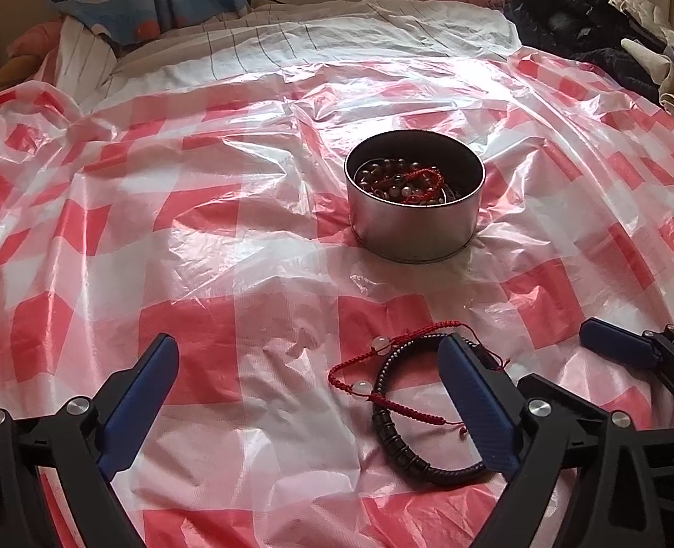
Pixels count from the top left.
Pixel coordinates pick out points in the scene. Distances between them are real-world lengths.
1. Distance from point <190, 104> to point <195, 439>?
Just about 40.5 cm.
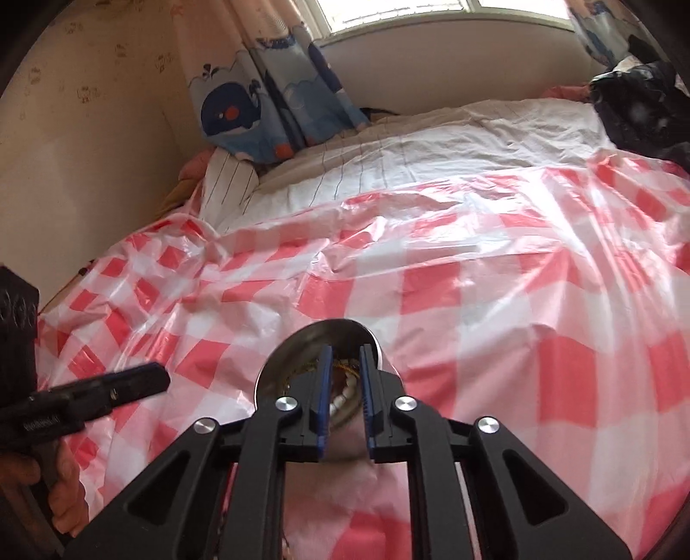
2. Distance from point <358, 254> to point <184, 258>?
Just about 42.1 cm.
